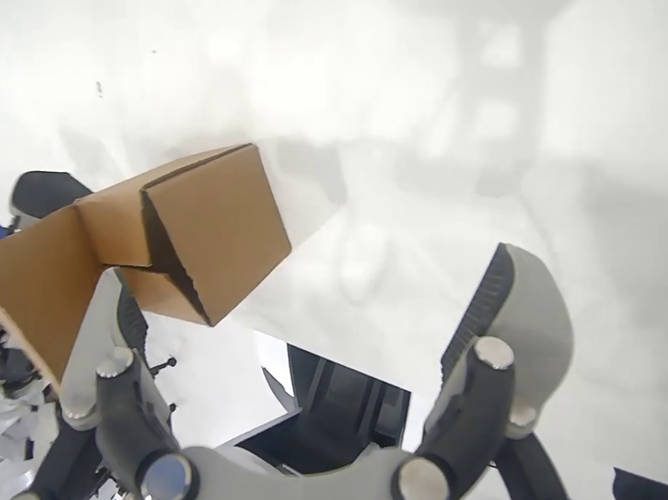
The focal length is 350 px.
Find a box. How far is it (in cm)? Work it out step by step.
Pixel: (196, 232)
Endpoints: (1, 321), (276, 209)
Size in the image = √((276 - 1)² + (321 - 209)²) = 297 px
Actual size ≈ 15.8 cm
Depth = focal length · actual size / size in the image = 350 · 15.8 / 297 = 18.6 cm
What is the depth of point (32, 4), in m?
0.261
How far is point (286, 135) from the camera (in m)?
0.199
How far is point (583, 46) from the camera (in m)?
0.118
